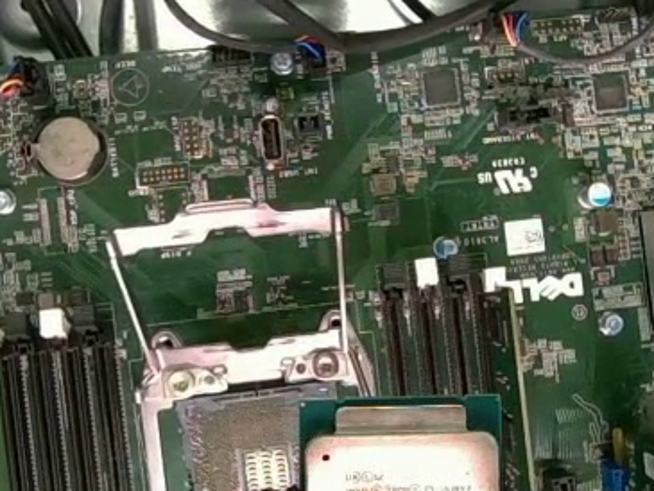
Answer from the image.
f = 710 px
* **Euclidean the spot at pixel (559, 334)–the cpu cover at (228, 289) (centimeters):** 11
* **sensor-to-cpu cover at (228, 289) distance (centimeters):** 24
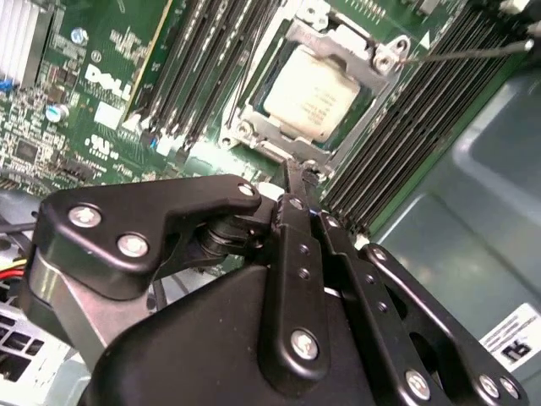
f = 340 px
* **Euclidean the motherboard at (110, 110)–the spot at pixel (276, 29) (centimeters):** 10
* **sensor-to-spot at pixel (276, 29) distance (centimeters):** 17
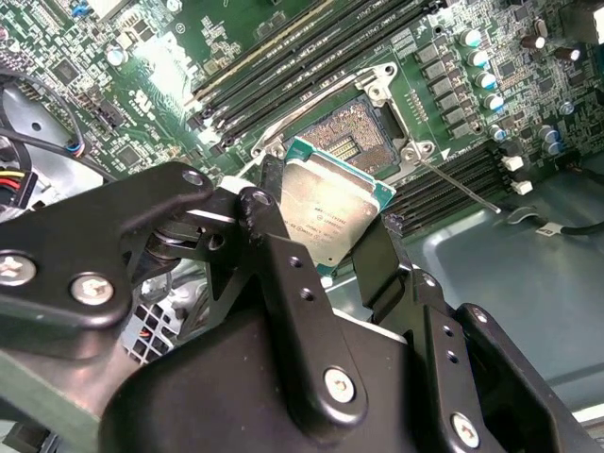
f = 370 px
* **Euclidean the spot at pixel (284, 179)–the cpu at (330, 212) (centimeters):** 2
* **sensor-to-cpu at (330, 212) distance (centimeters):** 15
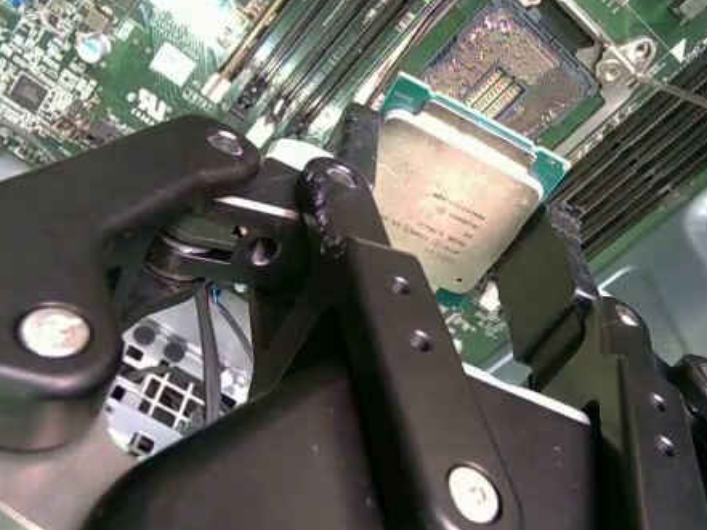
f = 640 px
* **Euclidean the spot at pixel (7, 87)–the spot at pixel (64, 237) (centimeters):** 20
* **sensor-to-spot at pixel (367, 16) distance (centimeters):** 21
